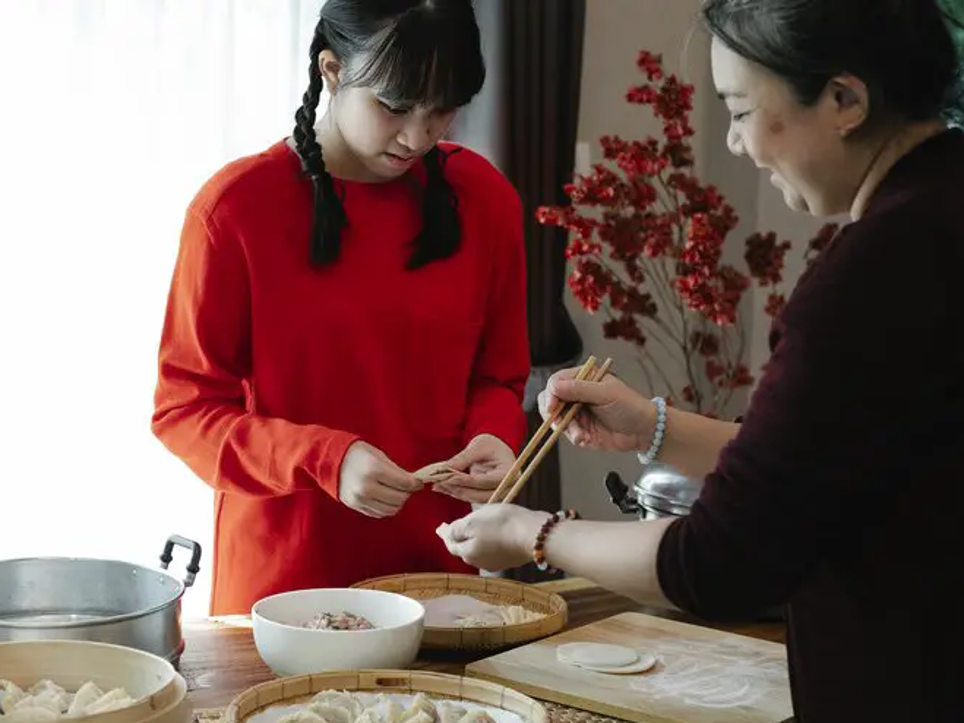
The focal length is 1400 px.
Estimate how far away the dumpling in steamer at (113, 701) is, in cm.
145.1
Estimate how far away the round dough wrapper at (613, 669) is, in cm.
174.0
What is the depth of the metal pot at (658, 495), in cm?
206.6
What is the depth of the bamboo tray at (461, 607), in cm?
206.2
